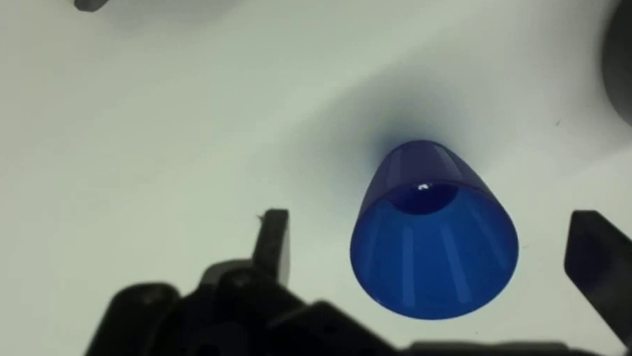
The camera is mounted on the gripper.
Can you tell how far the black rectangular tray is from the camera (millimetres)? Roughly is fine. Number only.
not in this picture
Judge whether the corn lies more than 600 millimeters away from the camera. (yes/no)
not in the image
